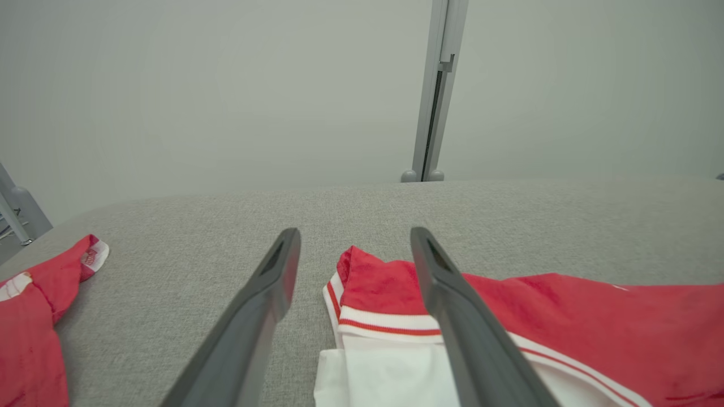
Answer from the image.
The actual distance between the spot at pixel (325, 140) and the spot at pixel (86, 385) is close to 58 cm.
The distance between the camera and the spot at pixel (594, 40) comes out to 58 cm.
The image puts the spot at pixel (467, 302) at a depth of 7 cm.
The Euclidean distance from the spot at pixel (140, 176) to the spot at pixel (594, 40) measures 109 cm.
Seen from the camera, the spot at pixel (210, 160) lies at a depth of 65 cm.
